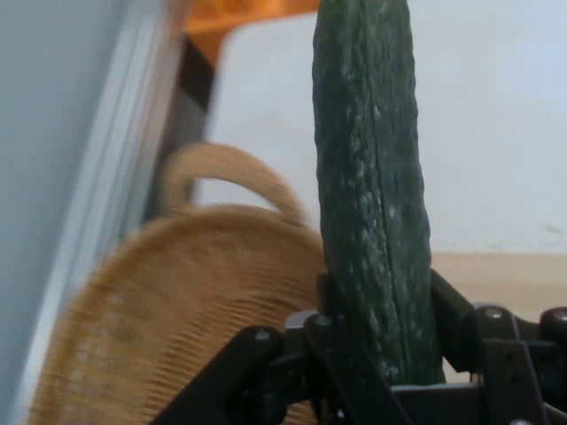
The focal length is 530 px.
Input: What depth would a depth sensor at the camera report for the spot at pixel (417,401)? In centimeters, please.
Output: The spot at pixel (417,401) has a depth from the camera of 11 cm.
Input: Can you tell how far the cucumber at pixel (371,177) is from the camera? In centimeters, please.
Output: The z-distance from the camera to the cucumber at pixel (371,177) is 15 cm.
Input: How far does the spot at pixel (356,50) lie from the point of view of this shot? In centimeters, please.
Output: The spot at pixel (356,50) sits 15 cm from the camera.
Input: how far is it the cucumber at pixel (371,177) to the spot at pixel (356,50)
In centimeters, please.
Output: The actual distance between the cucumber at pixel (371,177) and the spot at pixel (356,50) is close to 4 cm.
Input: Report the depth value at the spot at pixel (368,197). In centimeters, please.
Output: The distance from the camera to the spot at pixel (368,197) is 15 cm.
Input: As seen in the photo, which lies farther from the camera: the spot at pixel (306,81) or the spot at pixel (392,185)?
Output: Depth comparison of the spot at pixel (306,81) and the spot at pixel (392,185): the farther is the spot at pixel (306,81).
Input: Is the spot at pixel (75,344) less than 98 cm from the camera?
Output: yes
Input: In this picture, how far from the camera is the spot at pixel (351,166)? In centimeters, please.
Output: Along the camera's viewing axis, the spot at pixel (351,166) is 15 cm out.
